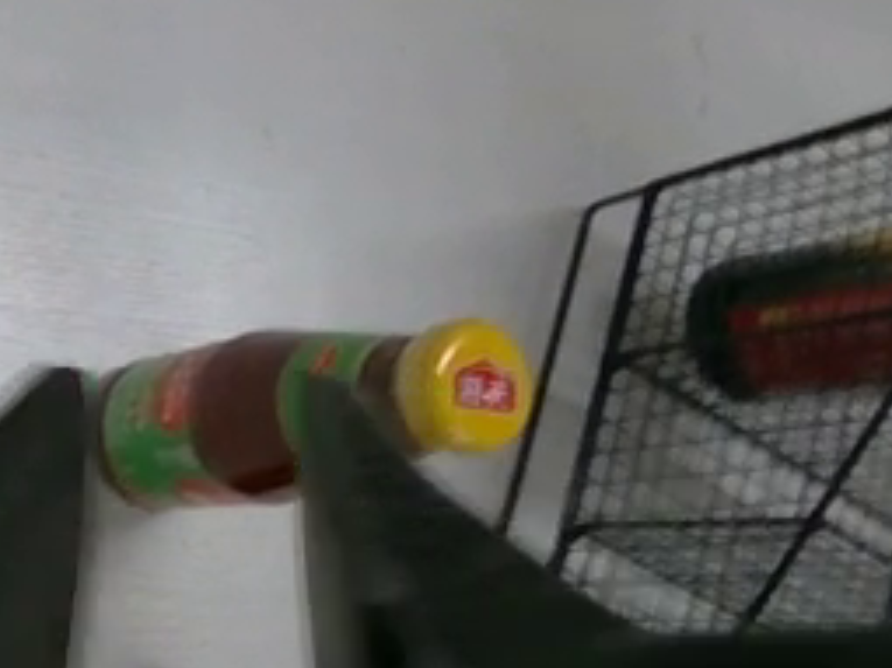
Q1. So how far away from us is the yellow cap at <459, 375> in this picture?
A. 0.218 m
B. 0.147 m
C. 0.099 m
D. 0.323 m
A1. D. 0.323 m

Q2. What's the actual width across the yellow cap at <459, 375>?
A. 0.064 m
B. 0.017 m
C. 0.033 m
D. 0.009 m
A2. C. 0.033 m

